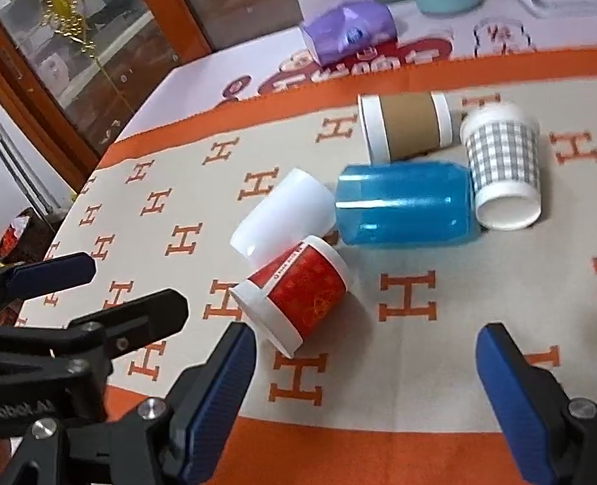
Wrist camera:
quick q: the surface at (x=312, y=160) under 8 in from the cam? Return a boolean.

False

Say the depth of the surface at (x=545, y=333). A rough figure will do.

9 in.

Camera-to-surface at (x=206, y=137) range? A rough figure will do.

23 in.

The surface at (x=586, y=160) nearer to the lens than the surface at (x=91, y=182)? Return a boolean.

True

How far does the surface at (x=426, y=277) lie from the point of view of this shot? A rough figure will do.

12 in.

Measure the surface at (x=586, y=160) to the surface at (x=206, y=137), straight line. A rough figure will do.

20 in.

